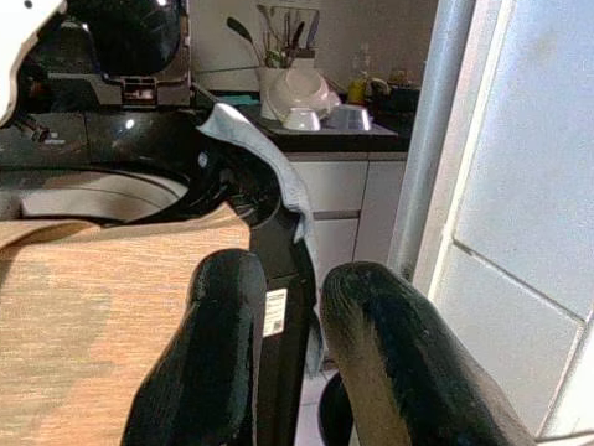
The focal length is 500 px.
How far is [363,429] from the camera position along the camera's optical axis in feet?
0.260

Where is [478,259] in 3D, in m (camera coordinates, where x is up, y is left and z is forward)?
(-0.026, -0.128, 0.367)

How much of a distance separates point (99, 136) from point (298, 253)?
385 millimetres

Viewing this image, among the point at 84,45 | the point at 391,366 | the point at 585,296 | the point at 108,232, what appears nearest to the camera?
the point at 391,366

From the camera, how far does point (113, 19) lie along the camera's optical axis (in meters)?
0.627

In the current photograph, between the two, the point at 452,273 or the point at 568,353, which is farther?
the point at 452,273

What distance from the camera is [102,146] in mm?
684

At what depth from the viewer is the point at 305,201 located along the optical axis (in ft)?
1.492

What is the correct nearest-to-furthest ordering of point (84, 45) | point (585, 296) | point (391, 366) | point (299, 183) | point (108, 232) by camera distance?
point (391, 366)
point (585, 296)
point (108, 232)
point (299, 183)
point (84, 45)

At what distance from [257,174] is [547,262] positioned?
280 millimetres

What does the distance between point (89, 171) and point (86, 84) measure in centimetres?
13.0

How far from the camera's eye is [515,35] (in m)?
0.335

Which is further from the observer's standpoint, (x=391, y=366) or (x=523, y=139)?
(x=523, y=139)

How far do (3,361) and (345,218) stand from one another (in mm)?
851

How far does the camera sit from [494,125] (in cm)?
35.2

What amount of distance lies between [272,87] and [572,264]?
34.01 inches

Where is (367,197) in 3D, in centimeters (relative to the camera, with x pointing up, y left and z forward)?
(5.5, -15.3, 112.7)

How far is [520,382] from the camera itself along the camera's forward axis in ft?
1.092

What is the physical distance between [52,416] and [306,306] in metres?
0.235

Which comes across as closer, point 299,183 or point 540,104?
point 540,104

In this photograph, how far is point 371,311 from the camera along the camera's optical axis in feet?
0.269

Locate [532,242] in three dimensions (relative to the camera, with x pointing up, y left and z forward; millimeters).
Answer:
(-12, -146, 324)

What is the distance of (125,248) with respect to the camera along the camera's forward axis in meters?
0.373
